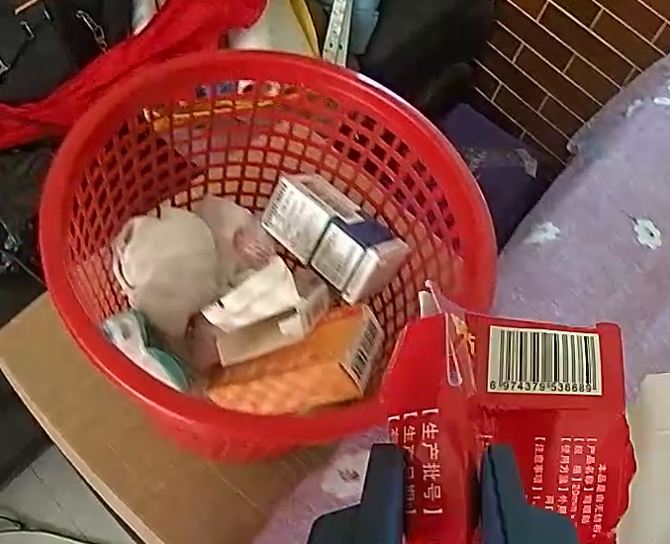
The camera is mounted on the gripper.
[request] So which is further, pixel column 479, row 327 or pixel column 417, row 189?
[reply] Pixel column 417, row 189
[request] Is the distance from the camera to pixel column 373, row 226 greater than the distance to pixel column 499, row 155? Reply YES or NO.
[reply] NO
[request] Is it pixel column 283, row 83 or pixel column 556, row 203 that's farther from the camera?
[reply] Pixel column 556, row 203
